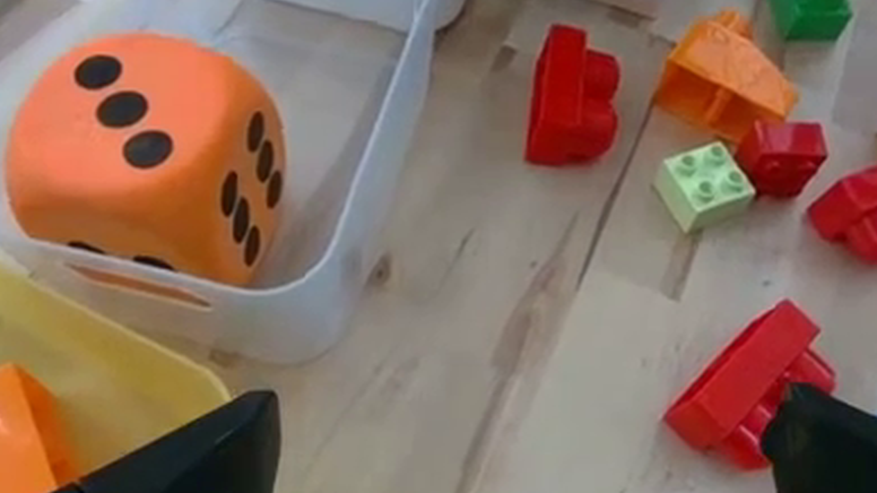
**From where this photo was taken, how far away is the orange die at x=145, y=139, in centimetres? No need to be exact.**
25

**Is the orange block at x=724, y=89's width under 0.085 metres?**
Yes.

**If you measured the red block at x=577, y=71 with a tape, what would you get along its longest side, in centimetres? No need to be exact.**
7

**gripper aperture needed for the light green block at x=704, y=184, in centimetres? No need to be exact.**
4

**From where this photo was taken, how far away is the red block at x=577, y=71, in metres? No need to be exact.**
0.35

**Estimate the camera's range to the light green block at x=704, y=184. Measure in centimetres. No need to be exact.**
33

